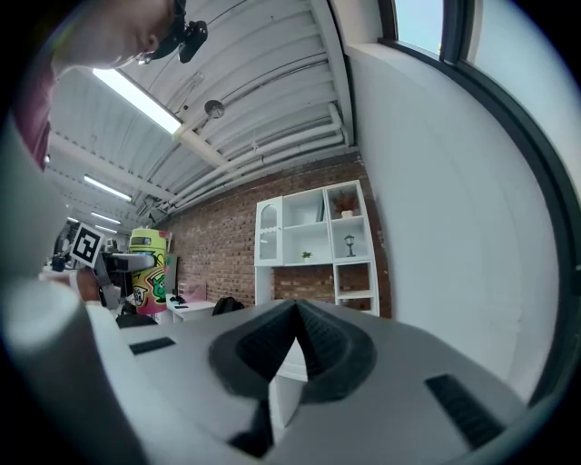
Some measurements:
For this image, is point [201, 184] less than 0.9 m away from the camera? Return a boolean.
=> False
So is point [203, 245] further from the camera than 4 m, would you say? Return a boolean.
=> False
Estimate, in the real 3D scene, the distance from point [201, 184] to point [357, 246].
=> 2.57 m.
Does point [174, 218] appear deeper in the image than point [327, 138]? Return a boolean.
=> True
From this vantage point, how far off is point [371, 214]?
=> 1.28 m.
